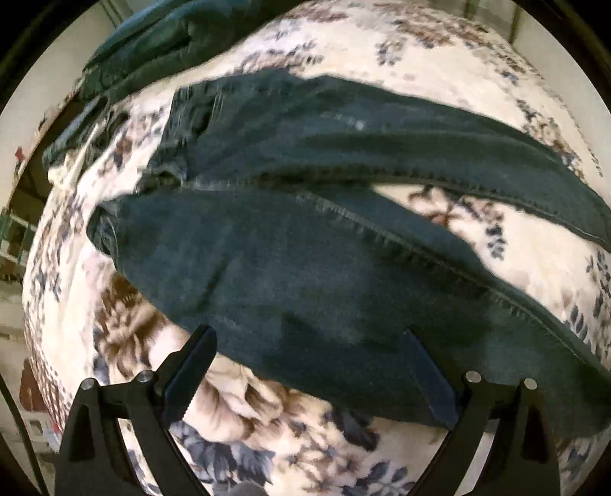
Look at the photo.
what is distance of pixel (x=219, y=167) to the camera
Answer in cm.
About 21.6 centimetres.

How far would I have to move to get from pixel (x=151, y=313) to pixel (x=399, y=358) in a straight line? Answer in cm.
Somewhere around 22.9 centimetres.

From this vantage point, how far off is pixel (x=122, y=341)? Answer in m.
0.181 metres.

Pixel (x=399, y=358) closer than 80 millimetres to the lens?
No.

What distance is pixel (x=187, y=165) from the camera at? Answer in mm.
Around 225 millimetres.

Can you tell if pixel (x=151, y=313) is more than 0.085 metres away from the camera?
Yes.

